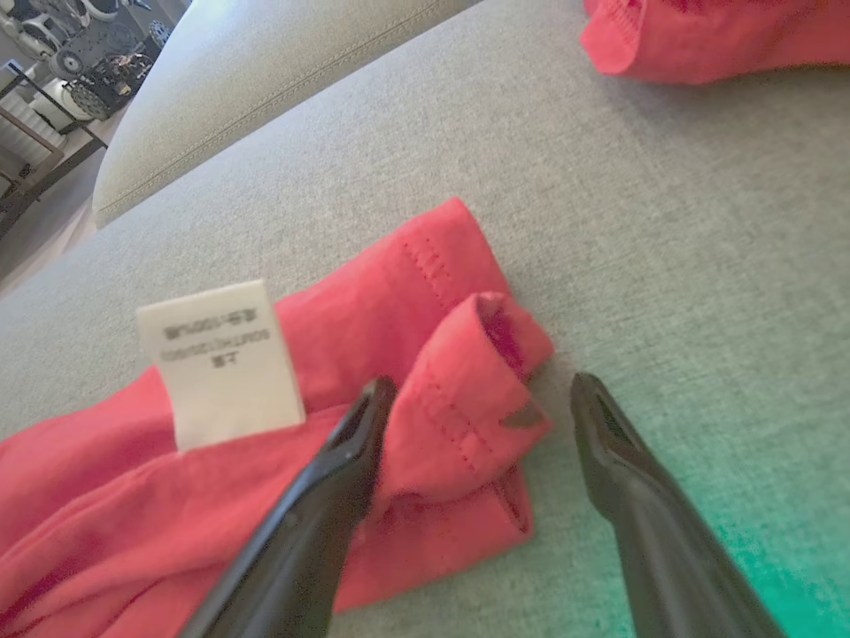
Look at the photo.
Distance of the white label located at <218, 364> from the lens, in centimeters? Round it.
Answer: 9cm.
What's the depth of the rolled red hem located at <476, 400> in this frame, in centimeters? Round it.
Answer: 8cm.
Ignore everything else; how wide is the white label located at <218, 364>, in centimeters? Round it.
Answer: 3cm.
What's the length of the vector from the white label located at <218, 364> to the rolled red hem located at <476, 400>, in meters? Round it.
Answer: 0.06m.
